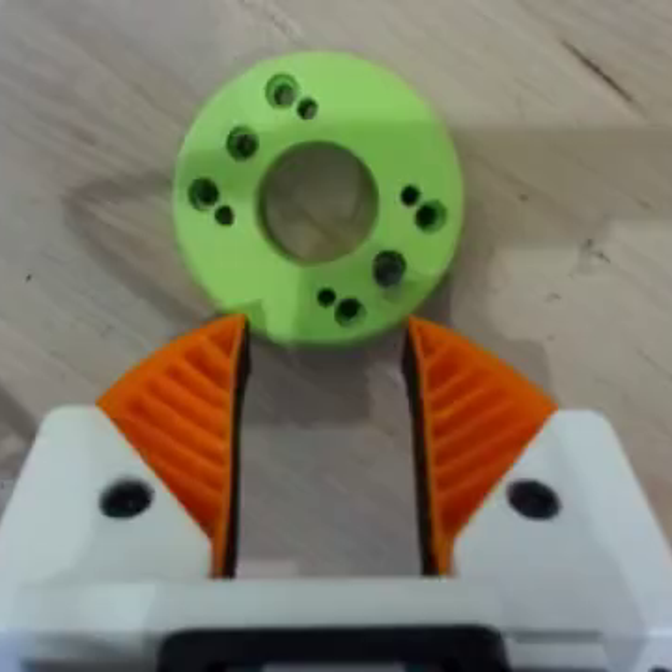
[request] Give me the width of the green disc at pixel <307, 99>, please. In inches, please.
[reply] approx. 3.4 in
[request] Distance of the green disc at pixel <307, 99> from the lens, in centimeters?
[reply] approx. 20.2 cm
